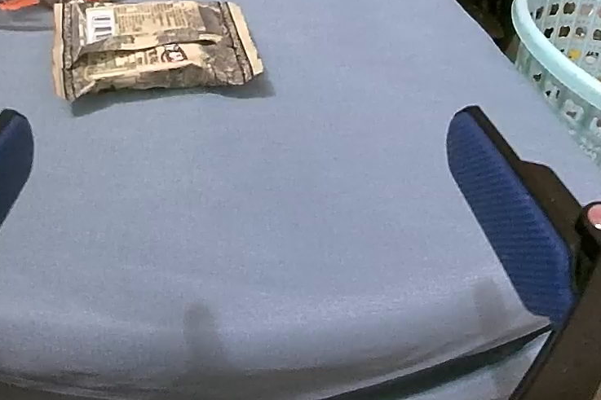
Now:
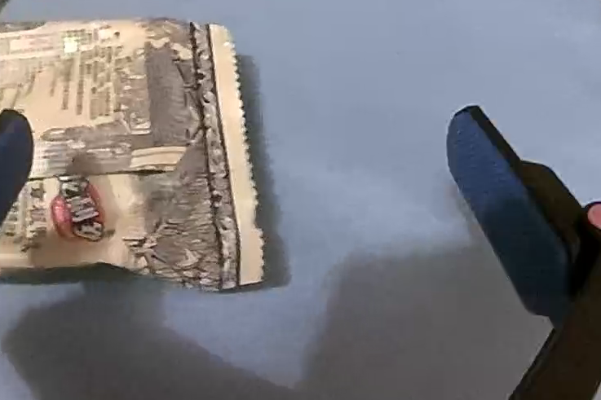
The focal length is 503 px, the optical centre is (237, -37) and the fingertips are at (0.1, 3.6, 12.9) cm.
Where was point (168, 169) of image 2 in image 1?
[215, 42]
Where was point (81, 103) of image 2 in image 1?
[169, 23]
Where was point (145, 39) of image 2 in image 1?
[197, 5]
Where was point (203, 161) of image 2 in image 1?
[230, 42]
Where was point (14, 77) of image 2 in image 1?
[130, 22]
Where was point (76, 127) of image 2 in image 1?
[170, 29]
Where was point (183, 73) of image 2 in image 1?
[217, 16]
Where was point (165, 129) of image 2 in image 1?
[212, 30]
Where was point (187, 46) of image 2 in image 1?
[218, 8]
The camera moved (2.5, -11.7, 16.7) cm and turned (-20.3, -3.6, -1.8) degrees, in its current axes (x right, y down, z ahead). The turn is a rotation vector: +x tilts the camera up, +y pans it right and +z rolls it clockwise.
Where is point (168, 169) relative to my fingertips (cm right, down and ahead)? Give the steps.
Same point in image 1: (215, 42)
Lens distortion: large, but it has little effect on this depth
Corrected for the turn = (215, 42) rotated by (20.3, 3.6, 1.8) degrees = (247, -138)
Shift in y = -138 − 169 = -307 px
Pixels from centre = -138 − (-37) = -101 px
Depth = (focal length × move down − pixels from centre × move ahead) ÷ shift = (503 × (-11.7) − (-101) × 16.7) ÷ (-307) = (-5885.1 − (-1686.7)) ÷ (-307) = -4198.4 ÷ (-307) = 13.7 cm
Right of the camera ≈ -2.0 cm
Down from the camera ≈ 6.0 cm
From the fingertips = (right, down, depth) − fingertips = (-2.0, 6.0, 13.7) − (0.1, 3.6, 12.9) = (-2.1, 2.4, 0.8) cm
Between the fingers? no
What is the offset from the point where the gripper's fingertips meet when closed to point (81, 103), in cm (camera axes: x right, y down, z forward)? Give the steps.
Same point in image 1: (169, 23)
Lens distortion: large, but it has little effect on this depth
Corrected for the turn = (169, 23) rotated by (20.3, 3.6, 1.8) degrees = (201, -159)
Shift in y = -159 − 103 = -262 px
Pixels from centre = -159 − (-37) = -122 px
Depth = (focal length × move down − pixels from centre × move ahead) ÷ shift = (503 × (-11.7) − (-122) × 16.7) ÷ (-262) = (-5885.1 − (-2037.4)) ÷ (-262) = -3847.7 ÷ (-262) = 14.7 cm
Right of the camera ≈ -4.9 cm
Down from the camera ≈ 4.4 cm
From the fingertips = (right, down, depth) − fingertips = (-4.9, 4.4, 14.7) − (0.1, 3.6, 12.9) = (-5.0, 0.8, 1.8) cm
Between the fingers? no
